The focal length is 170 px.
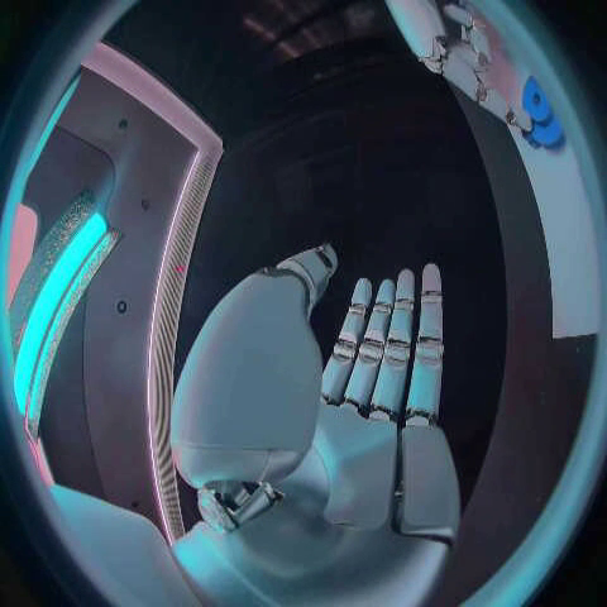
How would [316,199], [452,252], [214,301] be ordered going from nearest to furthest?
[452,252], [316,199], [214,301]

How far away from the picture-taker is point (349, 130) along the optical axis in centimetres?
66.0

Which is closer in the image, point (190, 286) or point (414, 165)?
point (414, 165)

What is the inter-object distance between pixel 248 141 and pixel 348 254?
1.154 m

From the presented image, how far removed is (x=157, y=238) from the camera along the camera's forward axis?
0.937 metres

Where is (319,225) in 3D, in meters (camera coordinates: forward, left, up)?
(0.669, -0.053, 0.250)

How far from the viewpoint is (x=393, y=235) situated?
52.4cm

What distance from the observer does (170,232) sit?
3.350 ft

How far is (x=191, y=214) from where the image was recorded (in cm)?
114.2

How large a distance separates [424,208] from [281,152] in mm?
803

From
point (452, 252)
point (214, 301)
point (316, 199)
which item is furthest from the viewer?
point (214, 301)

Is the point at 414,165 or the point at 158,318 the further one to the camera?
the point at 158,318

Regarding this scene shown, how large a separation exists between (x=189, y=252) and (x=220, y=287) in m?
0.571

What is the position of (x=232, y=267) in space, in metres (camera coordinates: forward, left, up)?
(0.902, 0.415, 0.159)

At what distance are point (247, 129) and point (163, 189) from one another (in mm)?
780

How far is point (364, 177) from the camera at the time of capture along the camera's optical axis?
600mm

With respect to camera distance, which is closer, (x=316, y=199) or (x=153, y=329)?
(x=316, y=199)

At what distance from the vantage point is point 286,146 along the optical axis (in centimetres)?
84.5

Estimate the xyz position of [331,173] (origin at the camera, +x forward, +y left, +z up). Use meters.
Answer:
(0.675, -0.114, 0.457)

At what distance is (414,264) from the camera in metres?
0.482

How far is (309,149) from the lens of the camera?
29.85 inches

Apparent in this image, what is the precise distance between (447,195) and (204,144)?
1701 mm

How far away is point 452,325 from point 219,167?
1.772 meters
